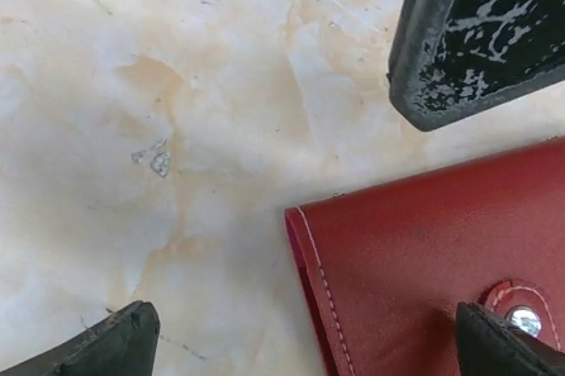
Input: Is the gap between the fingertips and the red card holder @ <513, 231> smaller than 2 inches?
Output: no
